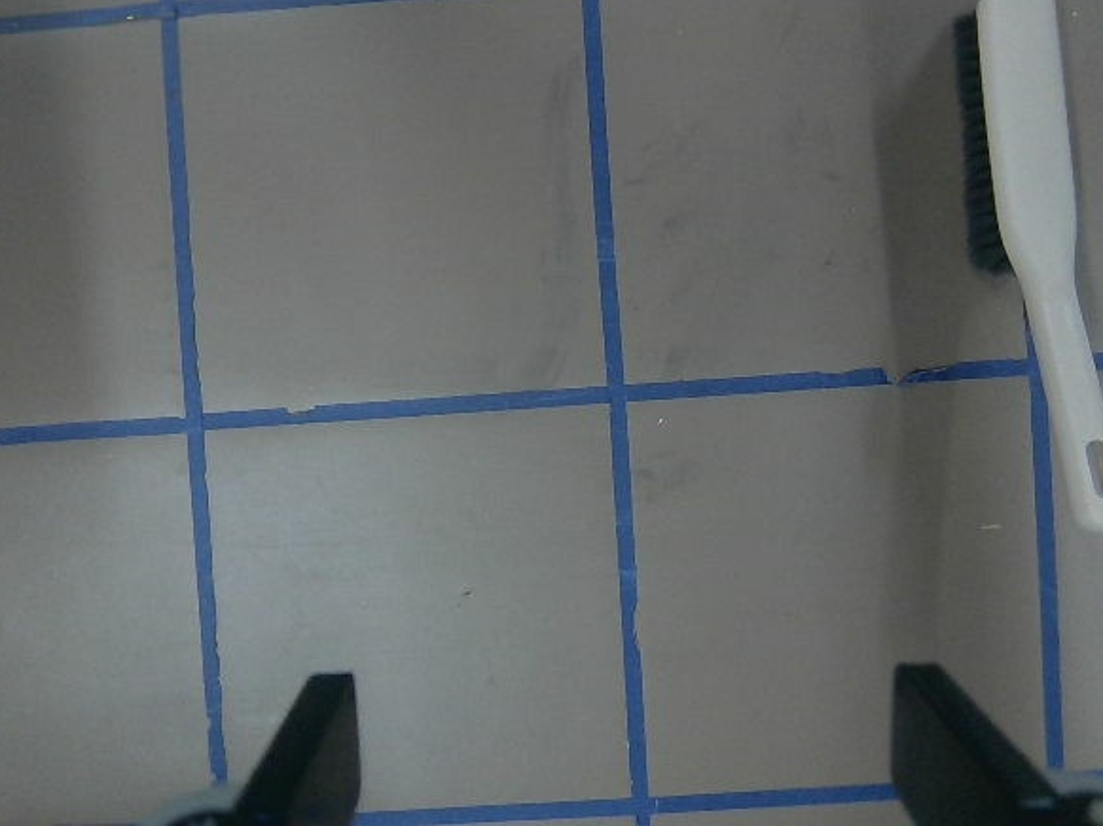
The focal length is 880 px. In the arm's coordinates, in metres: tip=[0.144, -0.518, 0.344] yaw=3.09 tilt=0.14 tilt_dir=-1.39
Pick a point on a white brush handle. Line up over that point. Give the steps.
White brush handle: at (1016, 16)
Spot straight below the gripper: (599, 497)
Gap right in the picture ≈ 0.219 m
Gap up in the picture ≈ 0.251 m
Picture right, in the arm's axes = (cos(yaw), sin(yaw)) = (cos(3.09), sin(3.09)) = (-0.999, 0.052)
Picture up, in the arm's axes = (-sin(yaw), cos(yaw)) = (-0.052, -0.999)
Move = gap right × picture right + gap up × picture up = 0.219 × (-0.999, 0.052) + 0.251 × (-0.052, -0.999) = (-0.232, -0.239) m
New position = tip + move = (0.144, -0.518) + (-0.232, -0.239) = (-0.088, -0.757) m
Length of the move = √((-0.232)² + (-0.239)²) = 0.333 m
Lined up already (within 0.02 m)? 0.333 ≥ 0.02, so no
